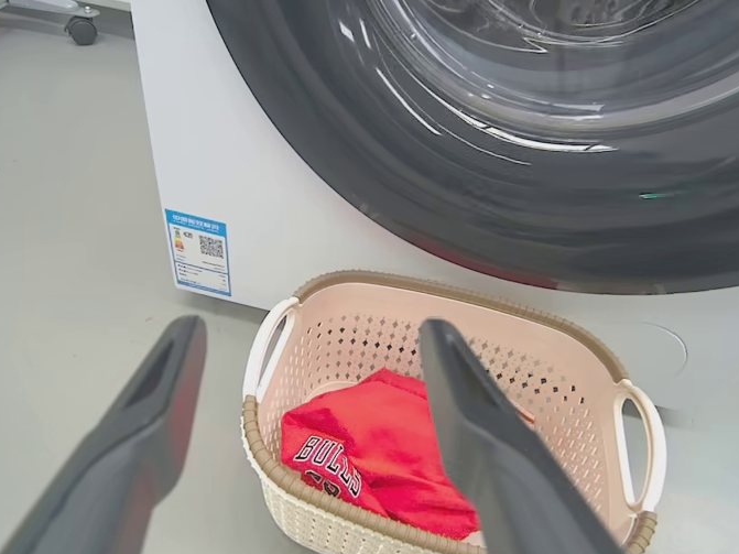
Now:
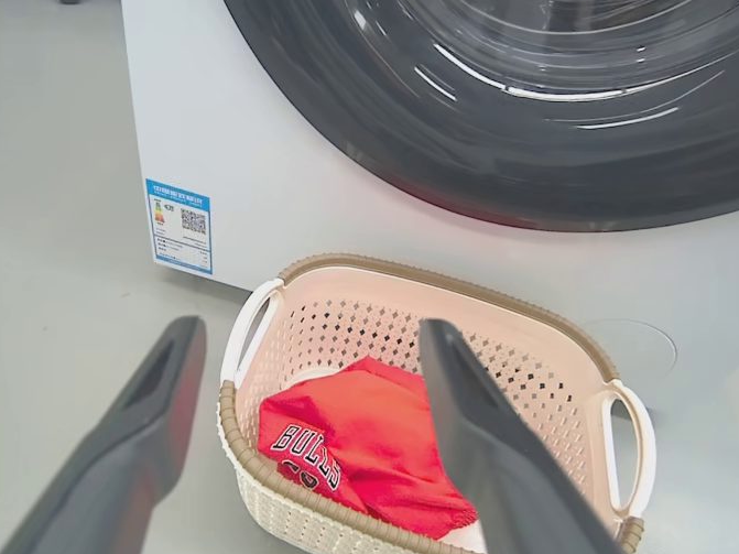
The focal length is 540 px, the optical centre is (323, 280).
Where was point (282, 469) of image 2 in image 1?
[305, 479]
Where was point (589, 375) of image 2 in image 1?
[600, 376]
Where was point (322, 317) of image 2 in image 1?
[337, 332]
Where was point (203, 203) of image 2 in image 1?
[219, 228]
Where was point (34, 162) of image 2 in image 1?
[59, 198]
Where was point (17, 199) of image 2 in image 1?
[44, 234]
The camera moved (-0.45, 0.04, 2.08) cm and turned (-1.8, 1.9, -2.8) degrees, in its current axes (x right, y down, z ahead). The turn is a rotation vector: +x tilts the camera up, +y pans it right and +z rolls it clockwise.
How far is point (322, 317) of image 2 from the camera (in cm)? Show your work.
Match in image 1: (337, 332)
Lens distortion: small
With the camera's turn undone = (337, 332) rotated by (1.8, -1.9, 2.8) degrees = (317, 315)
Shift in x = 317 - 322 = -5 px, too small to triangulate
Depth by eye ≈ 44.6 cm
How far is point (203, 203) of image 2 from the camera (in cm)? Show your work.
Match in image 1: (219, 228)
Lens distortion: small
With the camera's turn undone = (219, 228) rotated by (1.8, -1.9, 2.8) degrees = (203, 205)
Shift in y = 205 - 203 = 2 px, too small to triangulate
Depth by eye ≈ 46.4 cm
